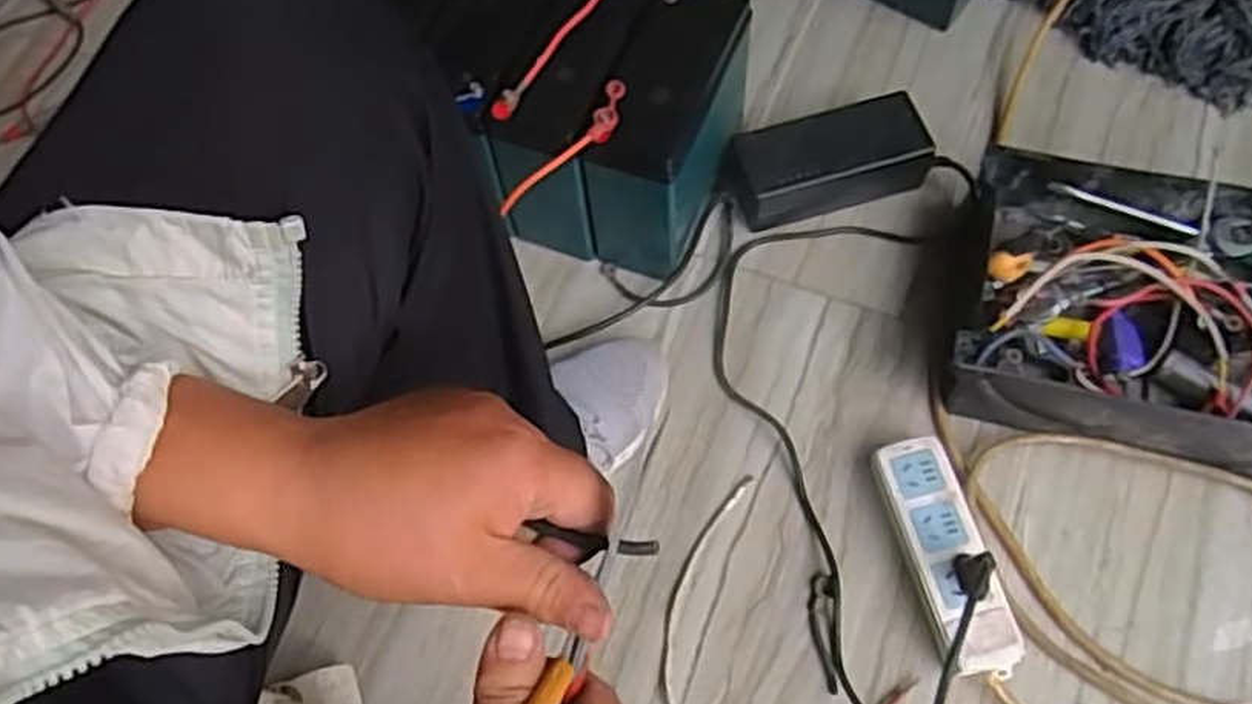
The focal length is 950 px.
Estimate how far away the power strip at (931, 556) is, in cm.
70.7
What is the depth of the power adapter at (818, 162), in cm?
84.7
